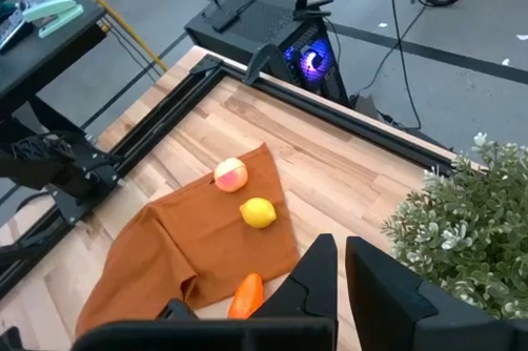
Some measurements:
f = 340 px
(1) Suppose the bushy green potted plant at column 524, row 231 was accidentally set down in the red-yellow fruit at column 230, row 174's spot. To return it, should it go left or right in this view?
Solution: right
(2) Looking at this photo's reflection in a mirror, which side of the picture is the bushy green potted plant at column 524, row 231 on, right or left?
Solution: left
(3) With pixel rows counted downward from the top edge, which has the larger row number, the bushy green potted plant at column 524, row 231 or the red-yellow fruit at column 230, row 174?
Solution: the bushy green potted plant
